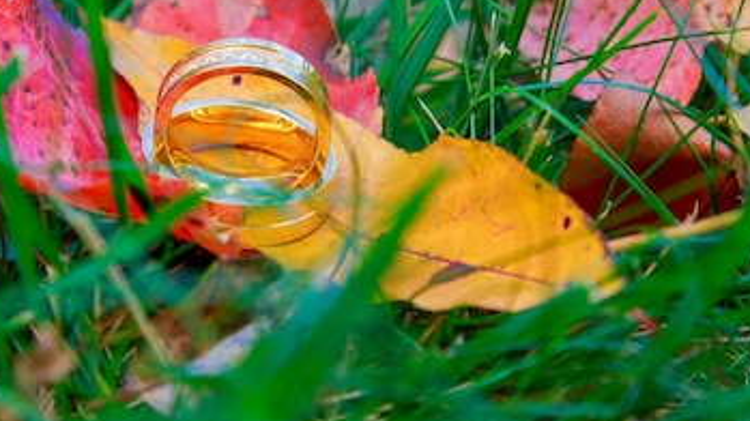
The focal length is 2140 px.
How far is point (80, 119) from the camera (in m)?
0.243
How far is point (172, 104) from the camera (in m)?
0.249
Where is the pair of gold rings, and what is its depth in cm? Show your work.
Position in the image: (246, 129)
Edge pixels: (181, 59), (321, 218)
Size in pixels = √((321 - 181)² + (218 - 59)²) = 212 px
Actual size ≈ 2.5 cm
Depth = focal length × actual size / size in pixels = 2140 × 2.5 / 212 = 25.2 cm
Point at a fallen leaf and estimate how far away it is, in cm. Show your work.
Position in the image: (445, 194)
Edge pixels: (114, 65), (604, 288)
Size in pixels = √((604 - 114)² + (288 - 65)²) = 538 px
Actual size ≈ 5.8 cm
Depth = focal length × actual size / size in pixels = 2140 × 5.8 / 538 = 23.1 cm
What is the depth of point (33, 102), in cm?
23.9
